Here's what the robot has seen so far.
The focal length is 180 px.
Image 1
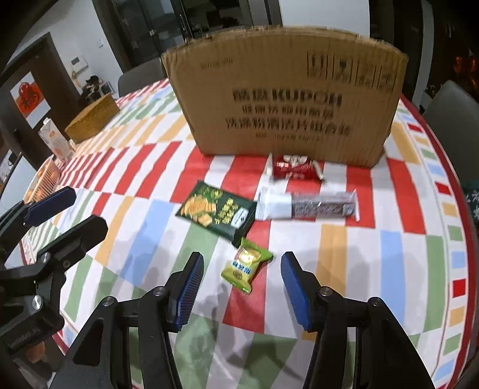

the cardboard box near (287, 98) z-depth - 144 mm
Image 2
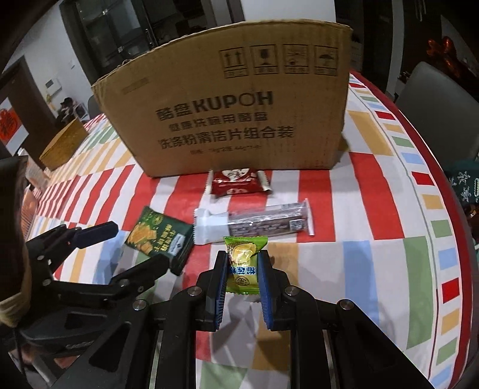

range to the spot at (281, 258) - 146 mm
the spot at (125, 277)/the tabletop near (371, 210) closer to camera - the spot at (125, 277)
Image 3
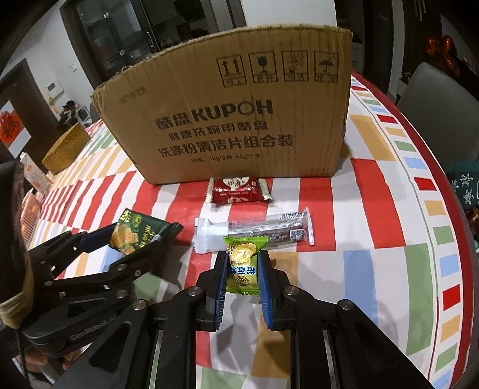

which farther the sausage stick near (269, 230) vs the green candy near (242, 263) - the sausage stick
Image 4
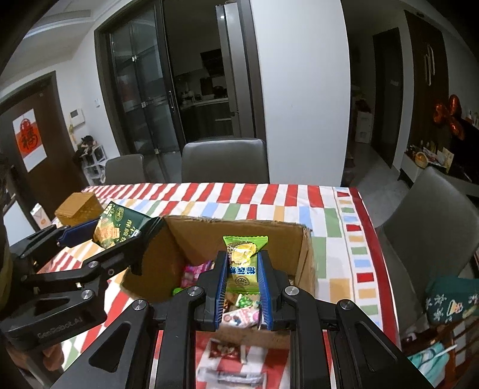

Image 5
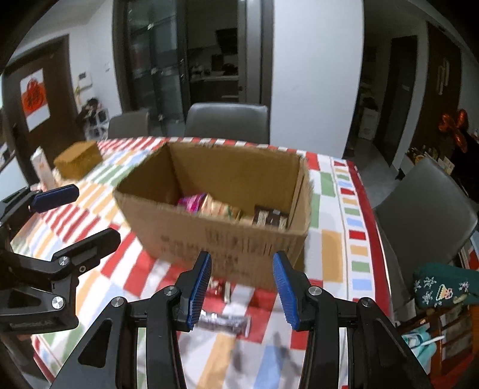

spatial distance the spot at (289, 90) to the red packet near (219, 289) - 1253 mm
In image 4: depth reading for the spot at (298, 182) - 1408 mm
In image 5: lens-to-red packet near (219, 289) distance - 239 mm
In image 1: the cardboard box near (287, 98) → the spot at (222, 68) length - 65 mm
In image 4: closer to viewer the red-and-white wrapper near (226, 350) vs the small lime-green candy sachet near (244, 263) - the small lime-green candy sachet
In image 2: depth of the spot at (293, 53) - 87 mm
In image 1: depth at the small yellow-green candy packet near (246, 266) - 147 mm
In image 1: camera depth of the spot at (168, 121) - 338 mm
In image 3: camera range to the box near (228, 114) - 131 mm
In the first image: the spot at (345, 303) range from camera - 65 mm
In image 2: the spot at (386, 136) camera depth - 198 mm
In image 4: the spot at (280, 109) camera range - 1081 mm
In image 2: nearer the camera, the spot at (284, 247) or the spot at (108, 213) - the spot at (284, 247)
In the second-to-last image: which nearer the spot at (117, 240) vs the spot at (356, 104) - the spot at (117, 240)
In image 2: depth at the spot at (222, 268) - 96 mm
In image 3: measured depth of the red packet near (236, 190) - 175 mm
